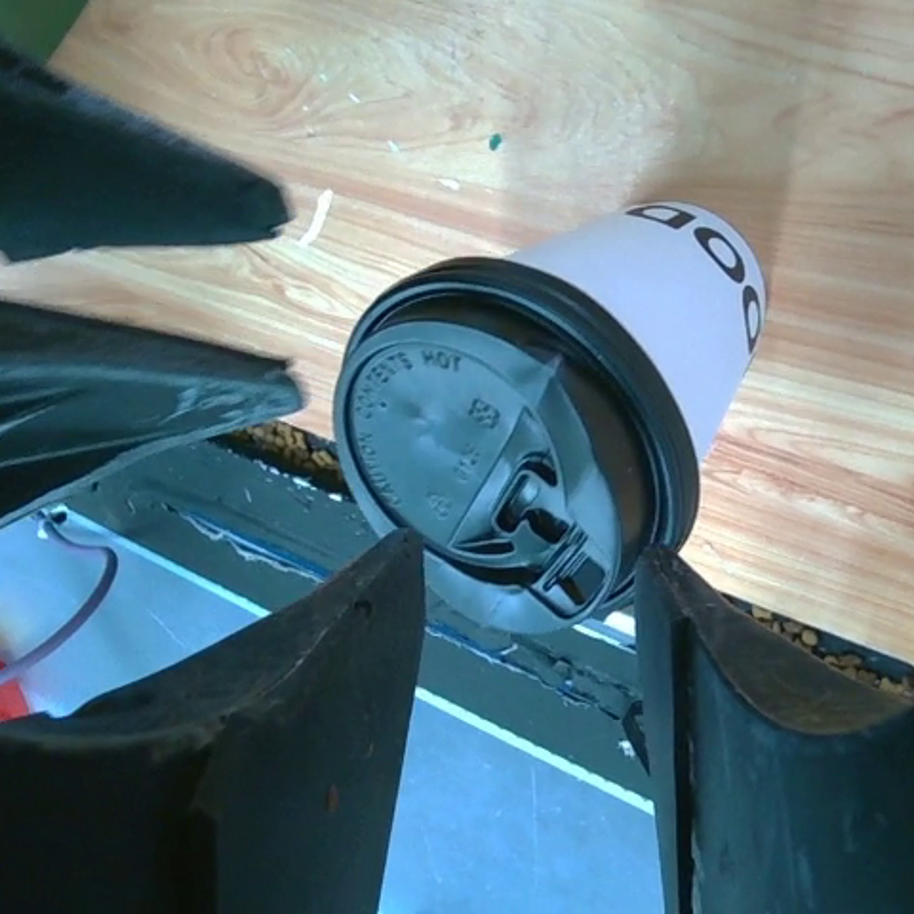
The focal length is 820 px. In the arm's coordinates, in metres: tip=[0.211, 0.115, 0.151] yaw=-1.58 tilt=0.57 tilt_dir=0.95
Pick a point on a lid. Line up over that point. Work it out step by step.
Lid: at (463, 437)
Spot straight below the gripper: (567, 505)
Gap right in the image ≈ -0.024 m
Gap up in the image ≈ 0.008 m
Image right, in the arm's axes = (cos(yaw), sin(yaw)) = (cos(-1.58), sin(-1.58)) = (-0.009, -1.000)
Image up, in the arm's axes = (-sin(yaw), cos(yaw)) = (1.000, -0.009)
Move = gap right * image right + gap up * image up = -0.024 * (-0.009, -1.000) + 0.008 * (1.000, -0.009) = (0.008, 0.024) m
New position = tip + move = (0.211, 0.115) + (0.008, 0.024) = (0.219, 0.139) m
Length of the move = sqrt(0.008^2 + 0.024^2) = 0.025 m
Lined up before the move (within 0.02 m)? 0.025 >= 0.02, so no
